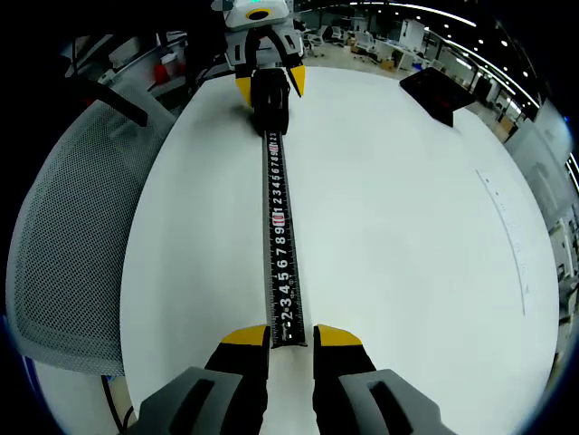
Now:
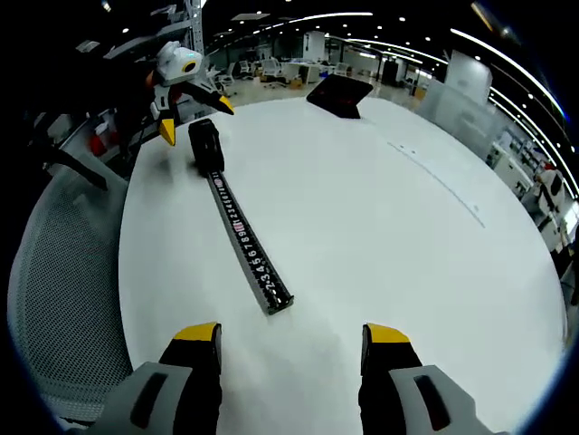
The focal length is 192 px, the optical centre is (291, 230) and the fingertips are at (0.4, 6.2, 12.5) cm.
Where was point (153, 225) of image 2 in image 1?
[187, 175]
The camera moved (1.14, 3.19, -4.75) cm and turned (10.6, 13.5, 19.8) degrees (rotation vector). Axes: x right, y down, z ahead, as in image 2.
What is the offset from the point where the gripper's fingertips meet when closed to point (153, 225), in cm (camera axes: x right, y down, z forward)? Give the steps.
Match in image 1: (187, 175)
Lens distortion: too large to triangulate
Depth ≈ 22.2 cm
Right of the camera ≈ -19.6 cm
Down from the camera ≈ -0.8 cm
From the fingertips = (right, down, depth) − fingertips = (-19.6, -0.8, 22.2) − (0.4, 6.2, 12.5) = (-20.0, -7.0, 9.7) cm
Between the fingers? no
